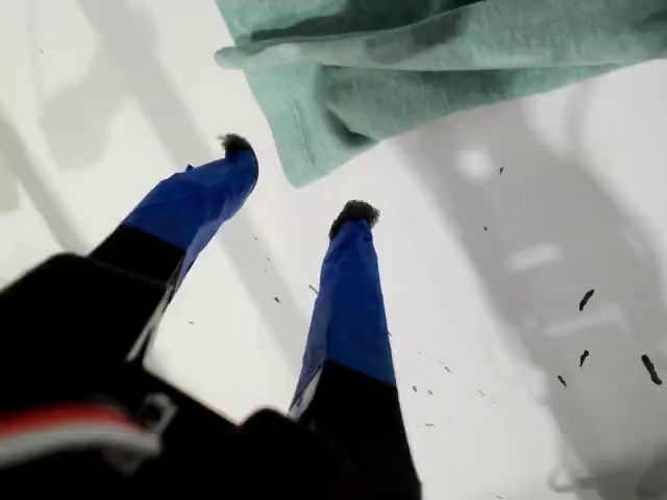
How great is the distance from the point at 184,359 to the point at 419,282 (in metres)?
0.21

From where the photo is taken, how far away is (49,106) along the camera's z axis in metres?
0.31

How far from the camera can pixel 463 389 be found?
27.9cm

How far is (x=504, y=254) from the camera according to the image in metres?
0.23

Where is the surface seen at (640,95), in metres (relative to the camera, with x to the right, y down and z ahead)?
(0.106, -0.053, 0.176)

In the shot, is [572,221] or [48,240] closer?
[572,221]

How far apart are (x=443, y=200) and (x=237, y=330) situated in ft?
0.57

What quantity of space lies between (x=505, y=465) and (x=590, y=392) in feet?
0.25

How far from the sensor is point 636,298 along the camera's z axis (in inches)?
8.30

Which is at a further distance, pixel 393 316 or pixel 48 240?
pixel 48 240

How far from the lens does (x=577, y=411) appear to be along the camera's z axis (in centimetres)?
25.3

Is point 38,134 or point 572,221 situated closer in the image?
point 572,221

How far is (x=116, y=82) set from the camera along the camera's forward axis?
0.903ft

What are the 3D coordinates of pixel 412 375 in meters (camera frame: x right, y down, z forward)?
(0.047, 0.072, 0.291)

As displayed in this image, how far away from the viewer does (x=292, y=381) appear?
0.34 metres

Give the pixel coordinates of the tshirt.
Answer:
(417,63)

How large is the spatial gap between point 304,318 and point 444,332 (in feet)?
0.28

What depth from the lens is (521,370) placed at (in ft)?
0.84
